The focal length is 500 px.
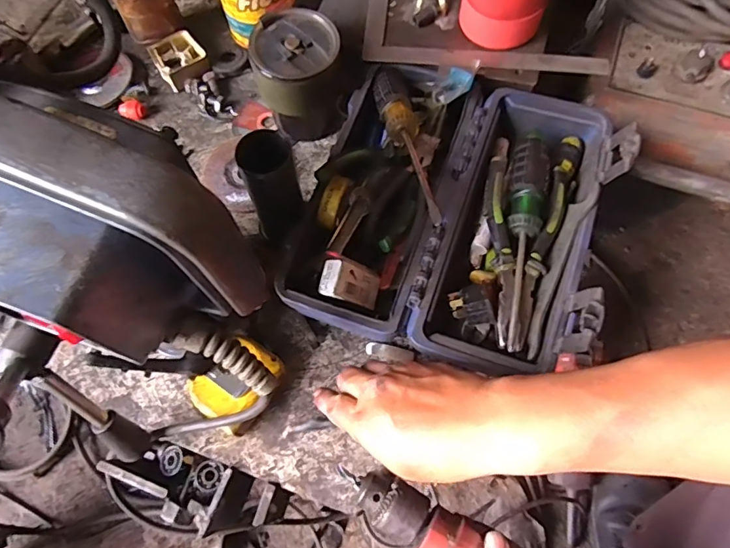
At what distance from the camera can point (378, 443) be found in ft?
1.10

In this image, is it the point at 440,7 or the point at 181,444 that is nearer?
the point at 181,444

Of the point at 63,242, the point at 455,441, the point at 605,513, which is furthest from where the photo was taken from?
the point at 605,513

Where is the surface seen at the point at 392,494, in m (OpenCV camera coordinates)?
(0.022, 0.176, 0.397)

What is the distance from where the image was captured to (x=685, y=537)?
456 mm

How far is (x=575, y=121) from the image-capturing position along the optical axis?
1.552ft

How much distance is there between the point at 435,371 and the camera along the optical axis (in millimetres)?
354

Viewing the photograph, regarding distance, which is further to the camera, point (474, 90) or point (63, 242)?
point (474, 90)

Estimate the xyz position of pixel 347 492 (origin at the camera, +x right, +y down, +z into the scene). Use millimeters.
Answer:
(-15, 187, 425)

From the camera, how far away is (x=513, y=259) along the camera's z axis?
42.0cm

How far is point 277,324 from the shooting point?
48.3 centimetres

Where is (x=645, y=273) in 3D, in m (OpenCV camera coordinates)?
(0.452, -0.001, 0.802)

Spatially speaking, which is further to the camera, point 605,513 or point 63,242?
point 605,513

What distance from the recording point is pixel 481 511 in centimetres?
67.7

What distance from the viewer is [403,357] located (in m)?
0.46

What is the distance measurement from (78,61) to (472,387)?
608 mm

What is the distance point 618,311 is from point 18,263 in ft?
2.51

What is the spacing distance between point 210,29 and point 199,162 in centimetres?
19.7

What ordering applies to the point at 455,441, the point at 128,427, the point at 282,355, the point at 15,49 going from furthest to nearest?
the point at 15,49 > the point at 282,355 > the point at 128,427 > the point at 455,441

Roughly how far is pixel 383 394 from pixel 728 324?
67.0 centimetres

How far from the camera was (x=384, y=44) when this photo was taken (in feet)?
1.66

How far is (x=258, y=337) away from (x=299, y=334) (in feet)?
0.13

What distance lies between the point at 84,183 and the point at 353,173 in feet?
1.03
